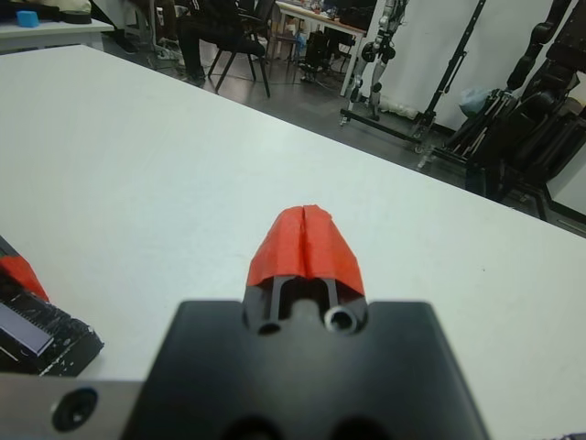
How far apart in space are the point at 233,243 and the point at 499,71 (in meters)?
2.95

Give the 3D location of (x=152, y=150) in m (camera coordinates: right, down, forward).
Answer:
(-0.214, -0.124, 0.391)

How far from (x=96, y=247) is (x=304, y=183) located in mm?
264

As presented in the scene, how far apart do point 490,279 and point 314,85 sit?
3.35 metres

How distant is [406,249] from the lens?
1.125 ft

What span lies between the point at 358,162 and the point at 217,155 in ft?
0.80

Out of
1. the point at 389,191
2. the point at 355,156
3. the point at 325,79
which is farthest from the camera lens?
the point at 325,79

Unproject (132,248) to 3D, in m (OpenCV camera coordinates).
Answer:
(-0.164, 0.011, 0.263)

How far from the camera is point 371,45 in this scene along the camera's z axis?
2289 millimetres

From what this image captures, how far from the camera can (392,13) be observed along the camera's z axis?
2.13 m

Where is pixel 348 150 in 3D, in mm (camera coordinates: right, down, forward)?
(89, -165, 523)

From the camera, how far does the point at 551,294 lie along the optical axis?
0.34 meters

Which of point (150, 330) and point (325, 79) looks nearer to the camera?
point (150, 330)

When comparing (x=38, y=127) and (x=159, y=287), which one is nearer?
(x=159, y=287)

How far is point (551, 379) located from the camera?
248 millimetres

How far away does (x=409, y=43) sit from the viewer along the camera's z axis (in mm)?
2476

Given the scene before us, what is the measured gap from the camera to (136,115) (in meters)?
0.46

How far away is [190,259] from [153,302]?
0.173 feet

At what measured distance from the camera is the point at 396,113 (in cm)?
282.2

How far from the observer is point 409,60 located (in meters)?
2.54

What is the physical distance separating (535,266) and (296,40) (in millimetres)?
3687

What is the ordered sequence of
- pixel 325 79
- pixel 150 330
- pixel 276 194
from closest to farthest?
1. pixel 150 330
2. pixel 276 194
3. pixel 325 79

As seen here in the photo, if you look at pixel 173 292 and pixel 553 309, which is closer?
pixel 173 292
